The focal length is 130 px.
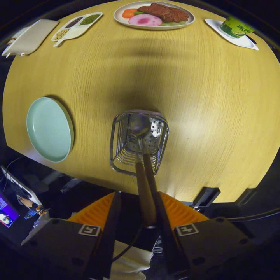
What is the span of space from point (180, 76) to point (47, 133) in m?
0.389

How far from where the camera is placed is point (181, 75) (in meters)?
0.216

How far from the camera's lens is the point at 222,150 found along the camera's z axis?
0.824 feet

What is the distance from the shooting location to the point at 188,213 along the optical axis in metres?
0.082

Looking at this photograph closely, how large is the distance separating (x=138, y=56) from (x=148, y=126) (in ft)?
0.589

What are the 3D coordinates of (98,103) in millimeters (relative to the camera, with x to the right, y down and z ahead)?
(-91, -94, 262)

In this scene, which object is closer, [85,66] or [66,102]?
[85,66]

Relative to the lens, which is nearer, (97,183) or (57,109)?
(57,109)

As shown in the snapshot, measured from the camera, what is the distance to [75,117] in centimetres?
28.2

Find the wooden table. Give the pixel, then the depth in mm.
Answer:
(218, 117), 229 mm

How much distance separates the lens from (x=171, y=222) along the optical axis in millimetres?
73

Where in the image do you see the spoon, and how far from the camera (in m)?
(140, 125), 0.248 m

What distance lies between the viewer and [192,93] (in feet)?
0.736

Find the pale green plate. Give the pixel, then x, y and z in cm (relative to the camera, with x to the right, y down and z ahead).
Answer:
(48, 130), at (-27.2, -3.5, 30.8)

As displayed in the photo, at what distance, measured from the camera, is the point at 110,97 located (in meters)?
0.254

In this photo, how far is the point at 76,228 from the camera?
5.5 centimetres

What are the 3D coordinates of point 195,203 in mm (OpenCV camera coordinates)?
(163, 213, 303)

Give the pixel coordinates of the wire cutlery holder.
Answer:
(120, 150)

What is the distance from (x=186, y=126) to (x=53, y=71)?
1.284 feet

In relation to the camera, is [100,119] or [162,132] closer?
[162,132]

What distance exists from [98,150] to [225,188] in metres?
0.373
